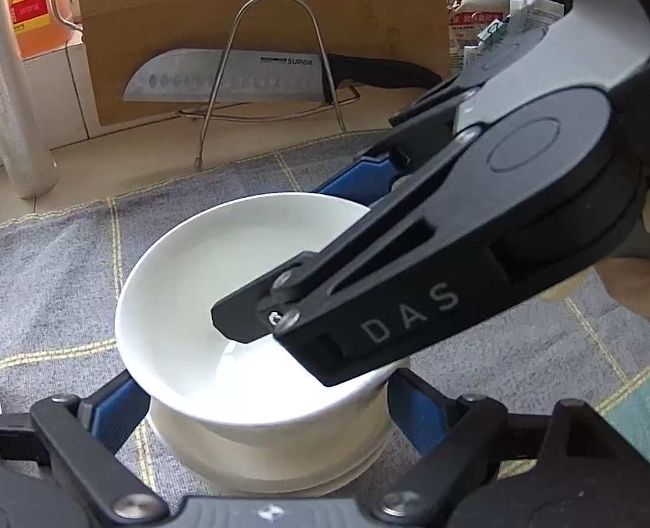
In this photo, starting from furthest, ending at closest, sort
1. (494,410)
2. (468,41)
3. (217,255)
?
1. (468,41)
2. (217,255)
3. (494,410)

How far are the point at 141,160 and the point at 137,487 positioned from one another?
391 millimetres

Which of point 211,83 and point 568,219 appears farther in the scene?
point 211,83

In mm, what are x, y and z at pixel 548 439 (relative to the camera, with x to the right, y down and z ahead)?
(48, 36, 82)

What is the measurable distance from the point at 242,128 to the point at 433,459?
414 millimetres

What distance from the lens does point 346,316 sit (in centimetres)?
8.7

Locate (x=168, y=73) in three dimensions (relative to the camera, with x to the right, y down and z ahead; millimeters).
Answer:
(-126, -159, 336)

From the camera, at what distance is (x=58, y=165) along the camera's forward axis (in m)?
0.39

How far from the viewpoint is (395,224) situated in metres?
0.10

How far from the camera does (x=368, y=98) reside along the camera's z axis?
0.50 metres

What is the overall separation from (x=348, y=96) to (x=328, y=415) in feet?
1.17

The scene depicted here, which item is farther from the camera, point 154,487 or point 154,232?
point 154,232

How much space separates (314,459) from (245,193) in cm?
26.2

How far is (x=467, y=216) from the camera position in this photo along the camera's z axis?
7.5 cm

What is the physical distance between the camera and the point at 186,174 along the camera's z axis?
1.261 ft

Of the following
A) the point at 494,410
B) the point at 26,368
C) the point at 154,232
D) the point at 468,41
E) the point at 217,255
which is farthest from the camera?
the point at 468,41

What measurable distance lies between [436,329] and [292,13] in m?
0.36

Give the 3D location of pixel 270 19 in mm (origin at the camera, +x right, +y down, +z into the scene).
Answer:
(-42, -212, 352)

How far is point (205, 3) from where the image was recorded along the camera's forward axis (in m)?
0.33

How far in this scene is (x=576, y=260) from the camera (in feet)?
0.22

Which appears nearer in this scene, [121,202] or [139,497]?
[139,497]

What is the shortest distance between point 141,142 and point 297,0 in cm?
21.3

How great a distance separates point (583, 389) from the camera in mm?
259
